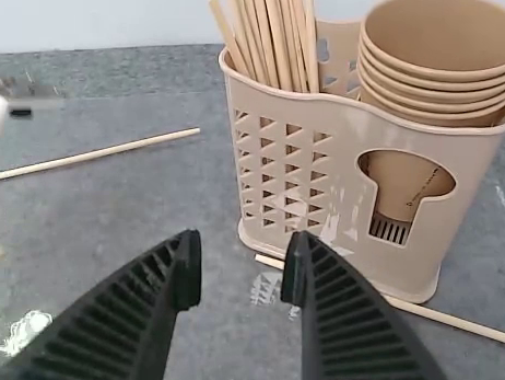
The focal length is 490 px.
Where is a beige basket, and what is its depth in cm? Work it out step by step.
Location: (301, 144)
Edges: (228, 104), (471, 203)
Span in pixels = sqrt((471 - 228)^2 + (203 - 104)^2) = 262 px
True span: about 13.6 cm
Depth = focal length * true span / span in pixels = 490 * 13.6 / 262 = 25.4 cm
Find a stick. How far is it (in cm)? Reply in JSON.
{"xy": [90, 156], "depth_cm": 43.4}
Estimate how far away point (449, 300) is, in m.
0.33
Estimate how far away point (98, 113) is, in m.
0.48
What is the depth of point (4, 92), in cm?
26.4
